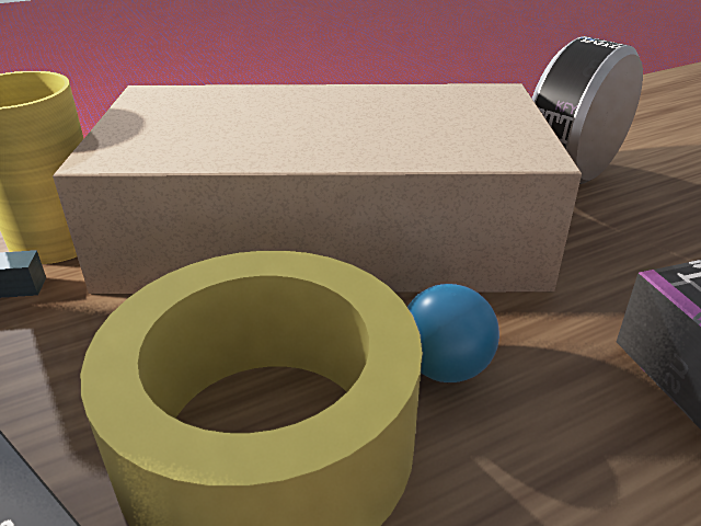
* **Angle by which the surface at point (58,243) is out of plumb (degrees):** 2
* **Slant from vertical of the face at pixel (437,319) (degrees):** 52
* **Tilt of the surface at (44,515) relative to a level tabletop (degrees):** 0
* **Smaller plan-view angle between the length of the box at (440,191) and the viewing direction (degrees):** 90
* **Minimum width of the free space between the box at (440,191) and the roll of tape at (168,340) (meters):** 0.03
